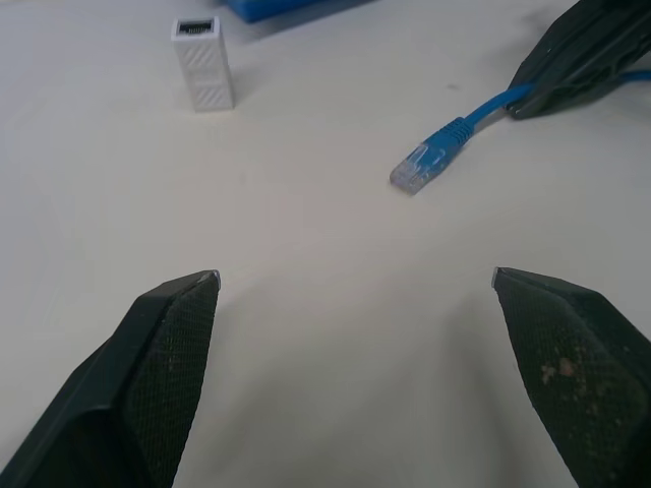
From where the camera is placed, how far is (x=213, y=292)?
0.10 metres

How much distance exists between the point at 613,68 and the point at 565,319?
17.0 cm

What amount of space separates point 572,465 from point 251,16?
0.862ft

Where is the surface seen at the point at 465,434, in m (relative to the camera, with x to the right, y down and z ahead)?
(0.035, 0.048, 0.101)

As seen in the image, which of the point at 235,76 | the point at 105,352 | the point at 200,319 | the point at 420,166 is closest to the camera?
the point at 105,352

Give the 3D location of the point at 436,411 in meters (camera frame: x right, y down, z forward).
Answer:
(0.029, 0.044, 0.105)

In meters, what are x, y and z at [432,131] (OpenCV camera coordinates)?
(0.050, -0.054, 0.188)

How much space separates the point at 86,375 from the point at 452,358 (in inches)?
3.62

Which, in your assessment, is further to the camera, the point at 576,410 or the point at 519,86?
the point at 519,86

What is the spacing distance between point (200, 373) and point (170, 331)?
0.066ft

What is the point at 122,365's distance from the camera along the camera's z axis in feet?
0.20

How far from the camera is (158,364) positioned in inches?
2.59

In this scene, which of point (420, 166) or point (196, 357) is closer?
point (196, 357)

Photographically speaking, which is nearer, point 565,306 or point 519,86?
point 565,306

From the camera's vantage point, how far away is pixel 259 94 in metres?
0.21

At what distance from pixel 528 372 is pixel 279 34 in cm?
24.4

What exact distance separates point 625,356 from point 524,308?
2.7cm

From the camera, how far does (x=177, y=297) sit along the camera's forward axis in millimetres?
77

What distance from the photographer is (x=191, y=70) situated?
18.6cm

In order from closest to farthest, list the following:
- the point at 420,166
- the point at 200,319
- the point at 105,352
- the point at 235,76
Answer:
the point at 105,352 < the point at 200,319 < the point at 420,166 < the point at 235,76

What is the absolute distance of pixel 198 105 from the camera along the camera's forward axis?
7.90 inches

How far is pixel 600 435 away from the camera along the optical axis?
6.2 centimetres

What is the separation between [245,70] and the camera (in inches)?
8.92
